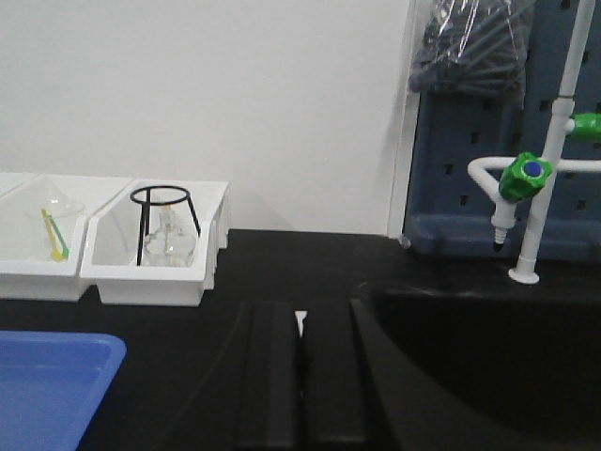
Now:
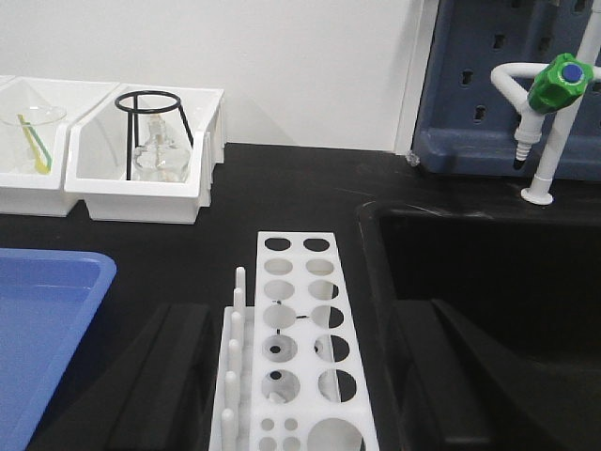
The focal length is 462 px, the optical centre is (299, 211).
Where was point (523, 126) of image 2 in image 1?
[498, 213]
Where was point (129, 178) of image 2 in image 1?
[139, 264]
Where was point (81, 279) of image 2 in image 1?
[91, 361]
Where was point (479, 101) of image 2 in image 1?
[462, 189]
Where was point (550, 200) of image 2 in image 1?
[536, 279]
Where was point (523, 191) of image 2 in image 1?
[510, 271]
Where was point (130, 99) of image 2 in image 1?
[144, 193]
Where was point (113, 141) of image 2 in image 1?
[125, 230]
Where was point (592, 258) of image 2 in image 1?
[581, 336]
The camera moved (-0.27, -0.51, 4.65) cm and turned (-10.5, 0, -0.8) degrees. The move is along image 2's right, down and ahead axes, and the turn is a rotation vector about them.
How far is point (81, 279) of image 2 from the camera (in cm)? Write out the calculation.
Same point in image 1: (91, 361)
Lens distortion: small
With the camera's turn undone = (91, 361) rotated by (10.5, 0, 0.8) degrees = (98, 269)
Shift in x = 98 - 81 = 17 px
Pixels from centre = 98 - 299 = -201 px
Depth = (focal length * move right - pixels from centre * move ahead) / shift = (462 * (-0.27) - (-201) * 4.65) / 17 = (-124.74 - (-934.65)) / 17 = 809.91 / 17 = 47.6 cm
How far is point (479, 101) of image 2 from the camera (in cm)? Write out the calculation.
Same point in image 1: (462, 189)
Lens distortion: small
With the camera's turn undone = (462, 189) rotated by (10.5, 0, 0.8) degrees = (467, 105)
Shift in x = 467 - 479 = -12 px
Pixels from centre = 467 - 299 = 168 px
Depth = (focal length * move right - pixels from centre * move ahead) / shift = (462 * (-0.27) - 168 * 4.65) / (-12) = (-124.74 - 781.2) / (-12) = -905.94 / (-12) = 75.5 cm
